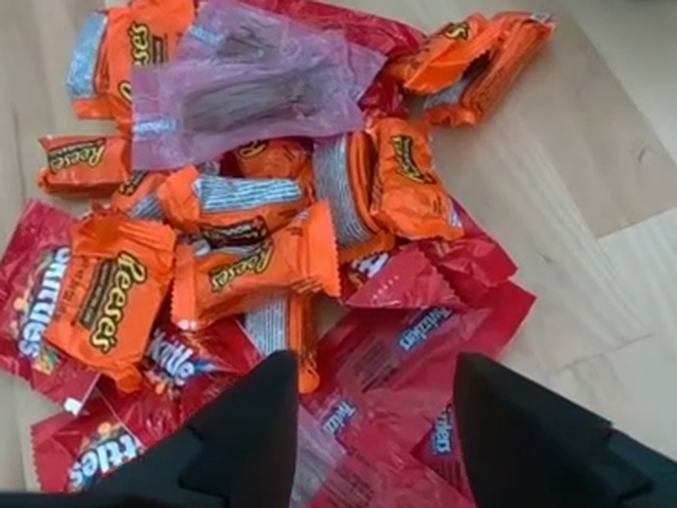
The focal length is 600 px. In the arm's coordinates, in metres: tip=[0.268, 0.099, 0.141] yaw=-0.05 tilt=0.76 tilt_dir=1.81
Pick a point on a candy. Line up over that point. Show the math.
Candy: at (230, 279)
Where the gripper would land: (443, 435)
Offset right in the picture: about -0.082 m
Offset up in the picture: about 0.063 m
Picture right, in the arm's axes = (cos(yaw), sin(yaw)) = (cos(-0.05), sin(-0.05)) = (0.999, -0.050)
Picture up, in the arm's axes = (-sin(yaw), cos(yaw)) = (0.050, 0.999)
Move = offset right * picture right + offset up * picture up = -0.082 * (0.999, -0.050) + 0.063 * (0.050, 0.999) = (-0.079, 0.067) m
Target = tip + move = (0.268, 0.099) + (-0.079, 0.067) = (0.189, 0.166) m
Length of the move = sqrt((-0.079)^2 + 0.067^2) = 0.104 m
Lined up before moving (within 0.02 m)? 0.104 >= 0.02, so no
